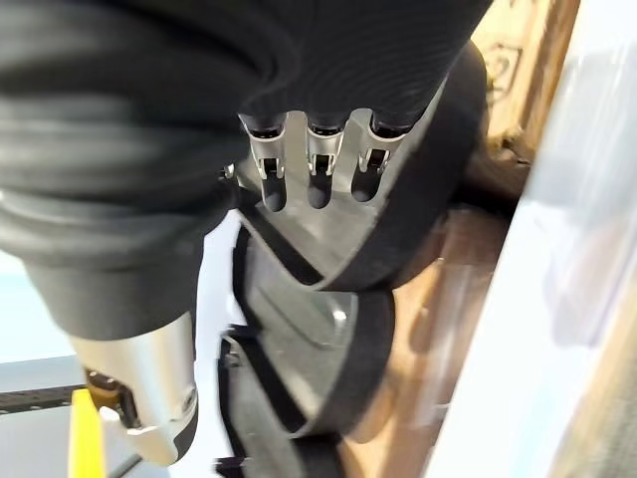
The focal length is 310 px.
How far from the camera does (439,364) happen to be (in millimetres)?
195

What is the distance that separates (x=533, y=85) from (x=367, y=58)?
12.3 cm

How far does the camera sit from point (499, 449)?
155 mm

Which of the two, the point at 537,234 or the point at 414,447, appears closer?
the point at 537,234

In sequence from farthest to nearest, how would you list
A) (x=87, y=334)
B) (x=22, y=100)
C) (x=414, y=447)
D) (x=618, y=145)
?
(x=414, y=447) → (x=618, y=145) → (x=87, y=334) → (x=22, y=100)

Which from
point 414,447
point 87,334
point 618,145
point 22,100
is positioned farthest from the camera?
point 414,447

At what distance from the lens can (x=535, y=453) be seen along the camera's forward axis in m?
0.14

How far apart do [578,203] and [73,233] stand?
17.2cm

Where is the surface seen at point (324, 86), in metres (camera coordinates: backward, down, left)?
(-0.071, -0.038, -0.005)

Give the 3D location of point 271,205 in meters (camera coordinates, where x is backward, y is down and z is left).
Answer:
(-0.170, -0.026, 0.018)

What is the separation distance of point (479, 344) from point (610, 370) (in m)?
0.05

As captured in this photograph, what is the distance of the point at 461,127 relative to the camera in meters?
0.15

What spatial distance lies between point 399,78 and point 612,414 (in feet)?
0.50

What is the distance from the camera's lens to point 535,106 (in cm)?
14.2

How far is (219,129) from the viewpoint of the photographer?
0.06m

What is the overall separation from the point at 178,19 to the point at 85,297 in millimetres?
51

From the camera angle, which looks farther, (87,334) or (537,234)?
(537,234)

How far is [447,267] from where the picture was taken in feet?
0.59

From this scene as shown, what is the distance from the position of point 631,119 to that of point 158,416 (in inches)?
7.49

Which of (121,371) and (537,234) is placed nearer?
(121,371)

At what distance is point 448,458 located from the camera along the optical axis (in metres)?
0.17

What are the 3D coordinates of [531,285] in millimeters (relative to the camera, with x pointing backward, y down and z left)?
(-145, 14, -105)

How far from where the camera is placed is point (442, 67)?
0.233 ft
